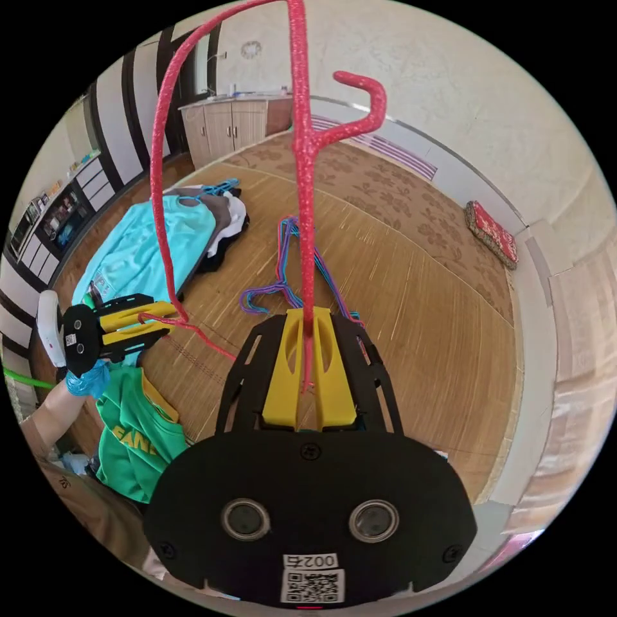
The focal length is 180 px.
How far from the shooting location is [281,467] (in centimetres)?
4.1

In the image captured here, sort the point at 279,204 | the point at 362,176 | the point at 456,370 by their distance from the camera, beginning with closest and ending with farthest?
the point at 456,370 → the point at 279,204 → the point at 362,176

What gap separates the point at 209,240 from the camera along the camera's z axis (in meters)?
0.531

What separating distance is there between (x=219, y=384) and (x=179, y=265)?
0.388 m

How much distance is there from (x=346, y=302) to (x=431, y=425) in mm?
546

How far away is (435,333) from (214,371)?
80.7 cm

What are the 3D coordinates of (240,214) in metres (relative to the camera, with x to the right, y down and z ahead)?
(-0.276, -0.380, 0.617)

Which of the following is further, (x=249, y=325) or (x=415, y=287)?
(x=415, y=287)

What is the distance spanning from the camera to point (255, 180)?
2.738ft

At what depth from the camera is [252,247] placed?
2.073 ft

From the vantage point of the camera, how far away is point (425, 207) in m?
1.053

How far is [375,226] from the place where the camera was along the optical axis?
31.97 inches

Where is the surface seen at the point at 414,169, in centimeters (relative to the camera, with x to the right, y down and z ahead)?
(103.2, -141.1, 126.8)

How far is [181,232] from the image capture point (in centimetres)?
47.7

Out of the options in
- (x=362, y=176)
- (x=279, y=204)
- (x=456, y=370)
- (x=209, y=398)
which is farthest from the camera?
(x=362, y=176)

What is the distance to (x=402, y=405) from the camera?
502 millimetres

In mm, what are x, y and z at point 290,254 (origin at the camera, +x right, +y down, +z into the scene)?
(-75, -208, 635)

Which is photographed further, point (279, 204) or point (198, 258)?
point (279, 204)

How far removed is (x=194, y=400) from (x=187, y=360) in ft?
0.382

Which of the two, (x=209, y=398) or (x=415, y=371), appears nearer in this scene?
(x=209, y=398)

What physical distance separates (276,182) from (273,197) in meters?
0.163

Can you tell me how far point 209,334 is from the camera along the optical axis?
48.3 cm

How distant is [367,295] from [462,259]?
868mm
